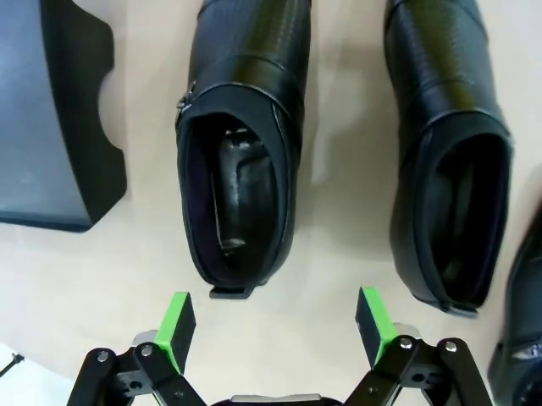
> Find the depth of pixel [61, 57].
Around 0.170 metres.
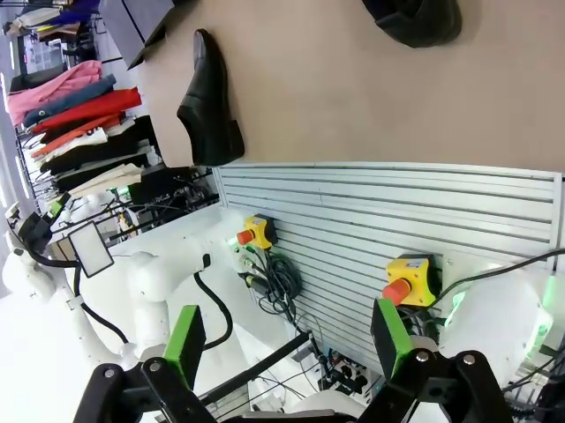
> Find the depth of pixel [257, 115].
Around 0.538 metres.
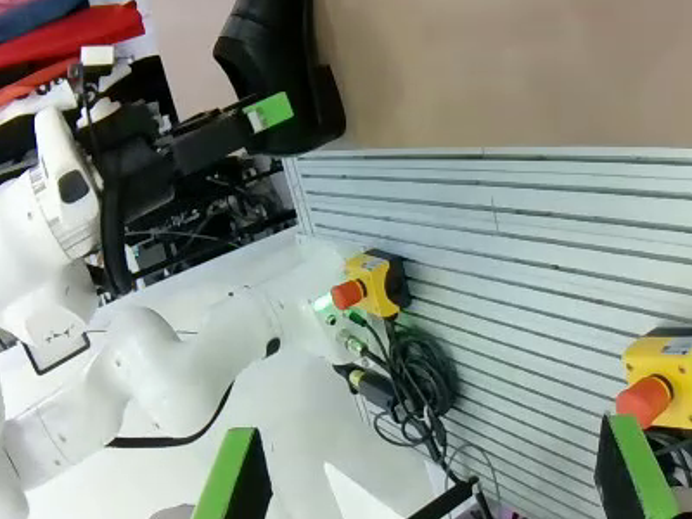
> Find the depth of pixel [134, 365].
Around 0.847 metres.
